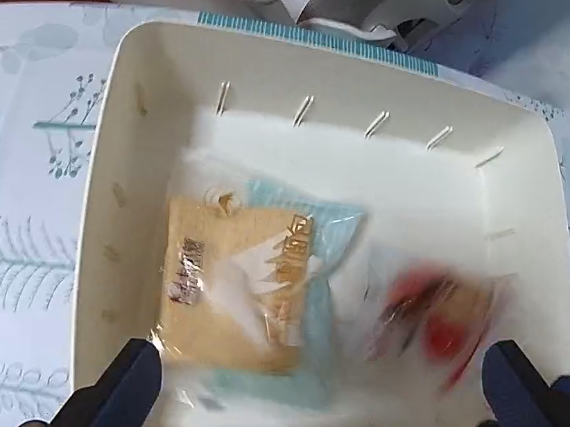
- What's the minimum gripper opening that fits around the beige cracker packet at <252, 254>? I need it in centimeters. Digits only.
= 8.6
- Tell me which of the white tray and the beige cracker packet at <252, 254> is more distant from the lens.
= white tray
